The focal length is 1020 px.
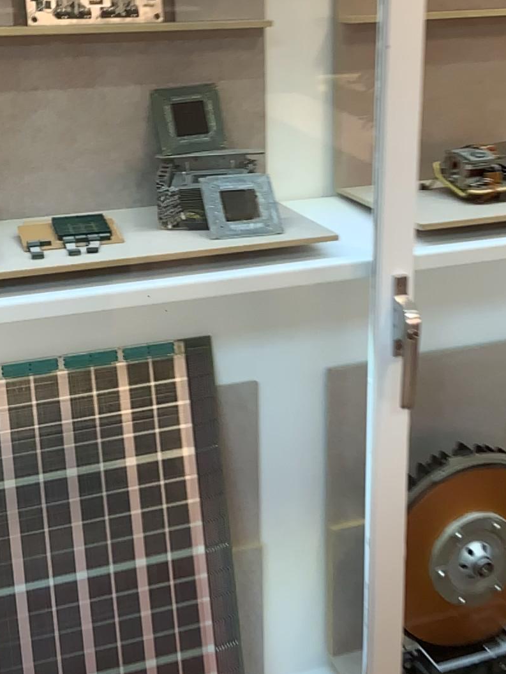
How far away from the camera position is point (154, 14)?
55.2 inches

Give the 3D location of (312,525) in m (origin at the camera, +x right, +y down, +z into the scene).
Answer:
(0.11, 0.35, 1.97)

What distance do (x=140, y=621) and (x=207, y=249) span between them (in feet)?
2.32

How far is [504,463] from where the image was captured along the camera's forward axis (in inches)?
74.6

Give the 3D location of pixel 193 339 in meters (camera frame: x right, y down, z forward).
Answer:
(-0.10, 0.00, 1.76)

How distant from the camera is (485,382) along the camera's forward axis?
199 cm

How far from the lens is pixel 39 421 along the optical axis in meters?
1.69

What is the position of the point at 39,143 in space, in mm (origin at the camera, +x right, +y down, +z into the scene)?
(-324, -294, 1539)

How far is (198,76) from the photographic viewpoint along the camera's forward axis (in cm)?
158

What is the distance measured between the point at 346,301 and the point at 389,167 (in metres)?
0.49

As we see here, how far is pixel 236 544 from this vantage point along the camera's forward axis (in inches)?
73.5

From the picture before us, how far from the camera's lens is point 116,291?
4.42 ft

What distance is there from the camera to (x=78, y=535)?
5.66 feet

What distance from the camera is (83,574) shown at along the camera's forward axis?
1732 millimetres
